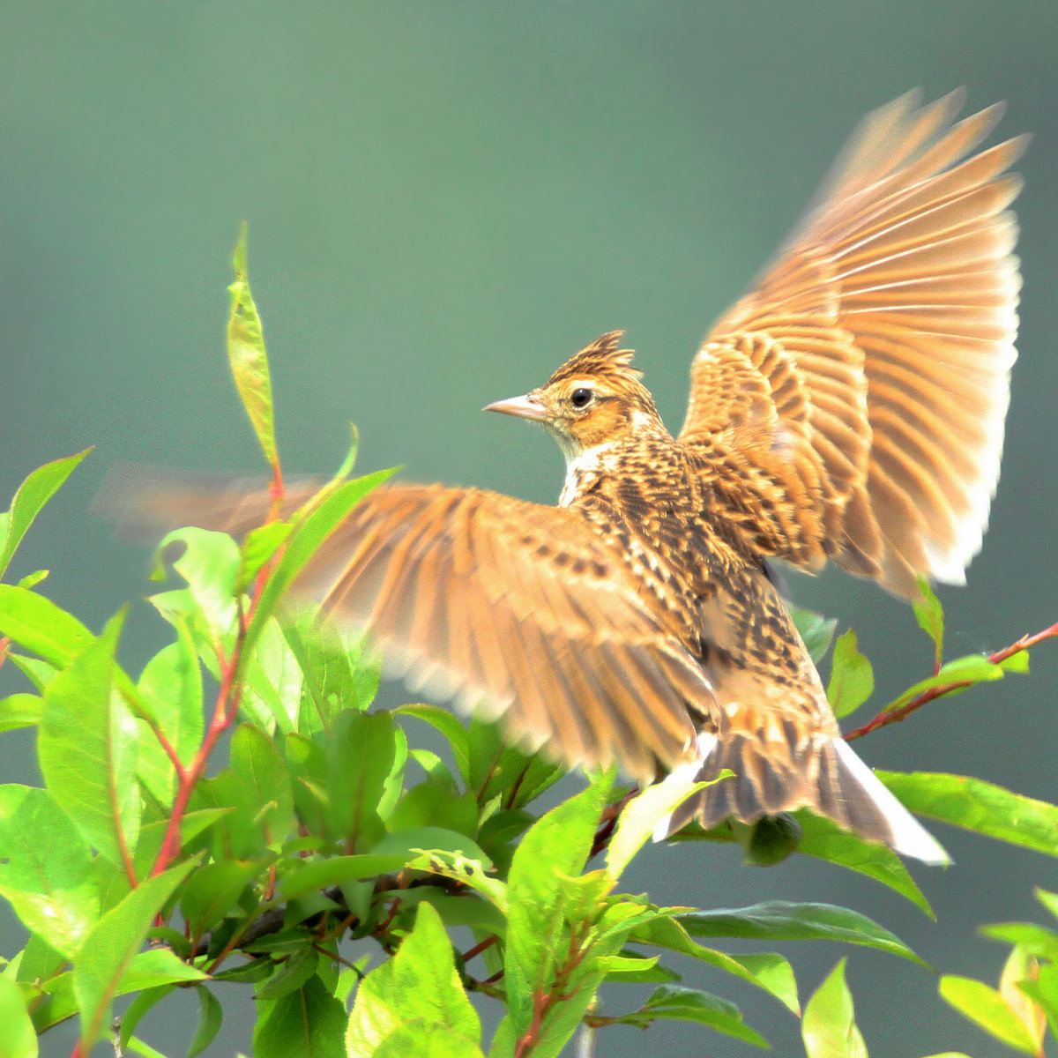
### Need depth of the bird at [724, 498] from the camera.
About 51.0 cm.

